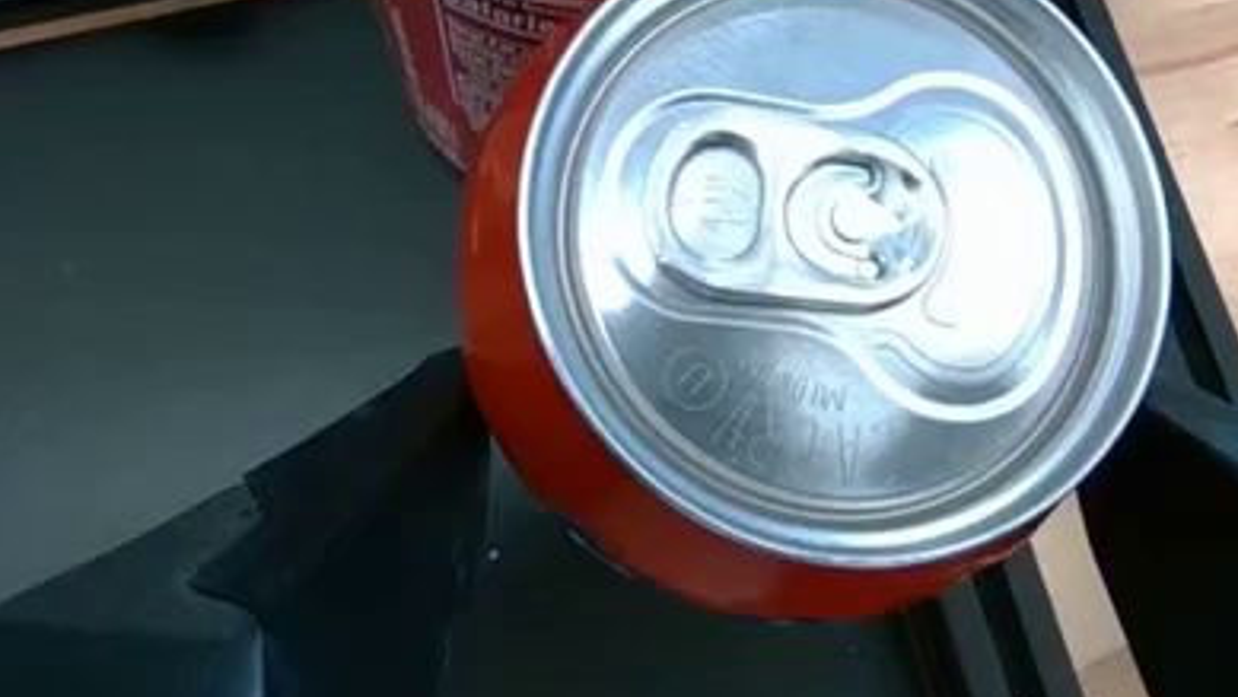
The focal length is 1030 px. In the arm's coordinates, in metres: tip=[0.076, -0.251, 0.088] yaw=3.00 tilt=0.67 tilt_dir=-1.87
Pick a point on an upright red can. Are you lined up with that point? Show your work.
Upright red can: pixel (822, 253)
Spot straight below the gripper: (768, 398)
Error right in the image ~ -0.003 m
Error up in the image ~ 0.007 m
Image right, in the arm's axes = (cos(yaw), sin(yaw)) = (cos(3.00), sin(3.00)) = (-0.990, 0.141)
Image up, in the arm's axes = (-sin(yaw), cos(yaw)) = (-0.141, -0.990)
Move = error right * image right + error up * image up = -0.003 * (-0.990, 0.141) + 0.007 * (-0.141, -0.990) = (0.002, -0.007) m
Goal = tip + move = (0.076, -0.251) + (0.002, -0.007) = (0.078, -0.258) m
Distance to move = sqrt(0.002**2 + (-0.007)**2) = 0.007 m
Lined up (within 0.02 m)? 0.007 < 0.02, so yes
